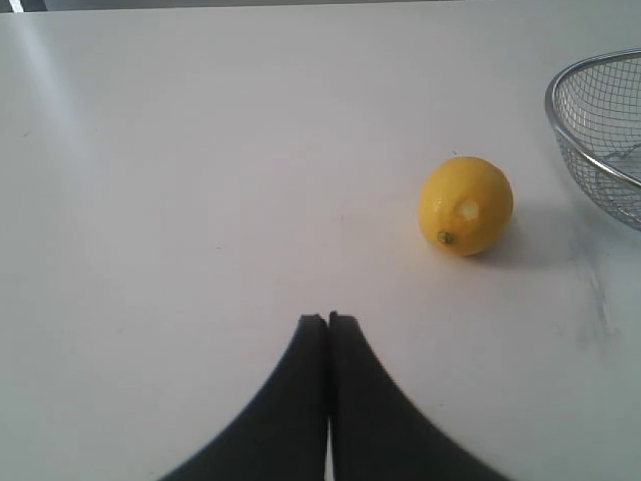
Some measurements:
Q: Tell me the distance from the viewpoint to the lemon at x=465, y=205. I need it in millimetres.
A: approximately 284 millimetres
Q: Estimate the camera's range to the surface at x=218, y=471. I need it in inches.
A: approximately 2.5 inches
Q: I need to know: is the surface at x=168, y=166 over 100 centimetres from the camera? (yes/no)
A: no
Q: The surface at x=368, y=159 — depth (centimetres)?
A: approximately 39.9 centimetres
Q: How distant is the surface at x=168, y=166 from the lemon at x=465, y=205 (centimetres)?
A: approximately 23.2 centimetres
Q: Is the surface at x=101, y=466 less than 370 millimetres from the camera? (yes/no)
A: yes
